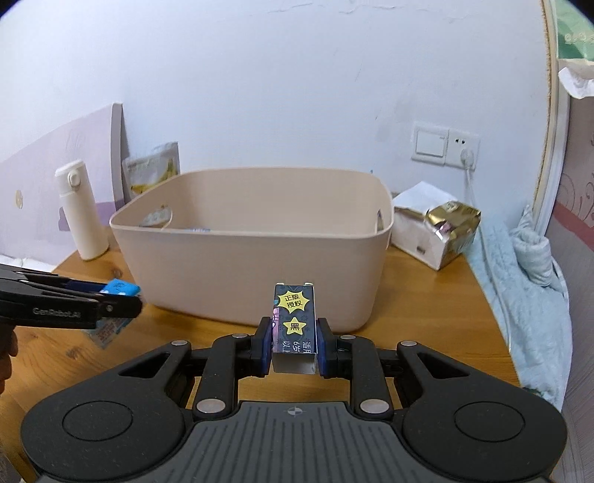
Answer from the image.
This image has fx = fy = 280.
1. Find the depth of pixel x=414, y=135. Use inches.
21.6 inches
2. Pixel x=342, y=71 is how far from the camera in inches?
19.8 inches
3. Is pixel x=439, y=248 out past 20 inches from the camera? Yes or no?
no
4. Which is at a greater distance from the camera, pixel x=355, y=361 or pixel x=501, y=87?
pixel x=501, y=87
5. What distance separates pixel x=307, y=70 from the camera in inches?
20.3 inches
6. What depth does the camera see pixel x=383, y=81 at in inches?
19.6 inches
